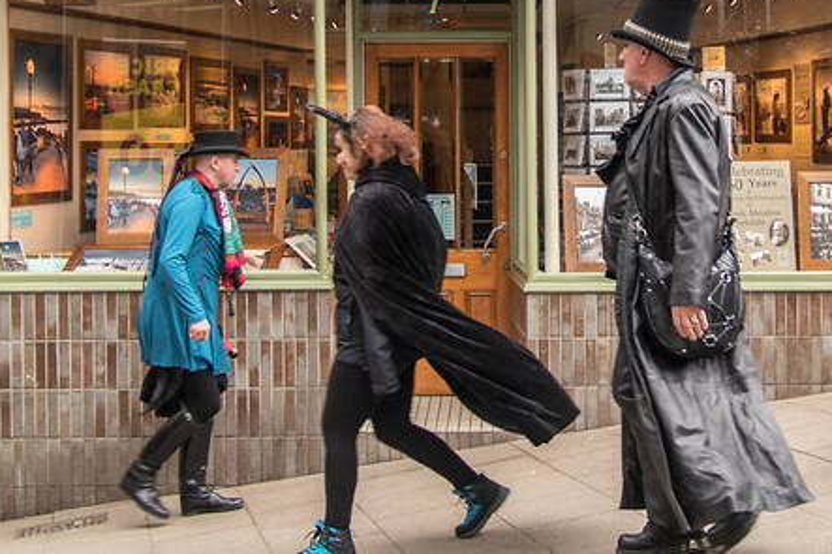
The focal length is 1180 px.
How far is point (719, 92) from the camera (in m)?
7.18
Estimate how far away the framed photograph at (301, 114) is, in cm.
712.5
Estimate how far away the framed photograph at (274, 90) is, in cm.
718.8
